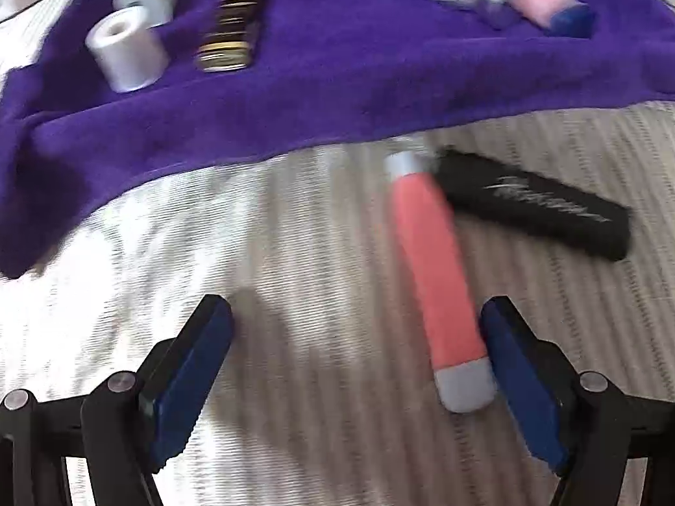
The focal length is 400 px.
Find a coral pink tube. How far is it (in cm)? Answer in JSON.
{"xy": [435, 272], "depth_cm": 11.7}
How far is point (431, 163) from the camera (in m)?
0.142
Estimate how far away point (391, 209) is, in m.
0.139
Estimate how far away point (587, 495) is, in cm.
4.2
